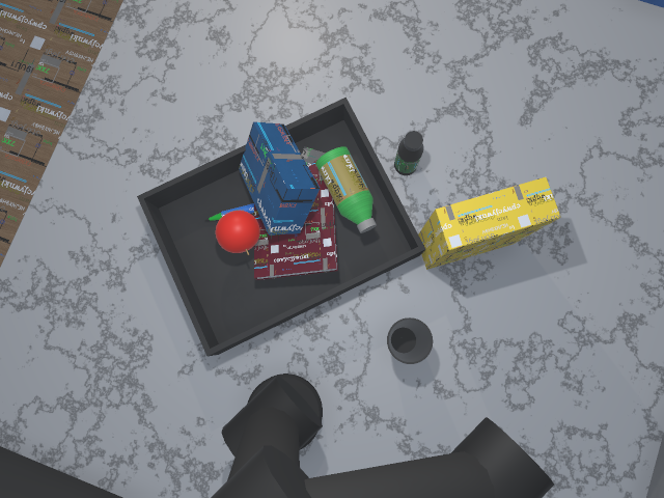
How far from the camera would you say the bottle seen at (409,154) is? Answer in centimetres. Use a full sentence.
Answer:
Relative to the camera, the bottle seen at (409,154) sits at a depth of 89.3 cm.
How far from the camera would you say the spot at pixel (545,340) is? Answer in centimetres. Use a full sentence.
Answer:
Relative to the camera, the spot at pixel (545,340) sits at a depth of 94.0 cm.
How far from the camera would you say the cup seen at (410,340) is? Answer in centimetres. Use a full sentence.
Answer:
Relative to the camera, the cup seen at (410,340) sits at a depth of 94.4 cm.
How far from the camera would you say the spot at pixel (638,277) is? Answer in centimetres. Use a full sentence.
Answer:
Relative to the camera, the spot at pixel (638,277) sits at a depth of 95.2 cm.
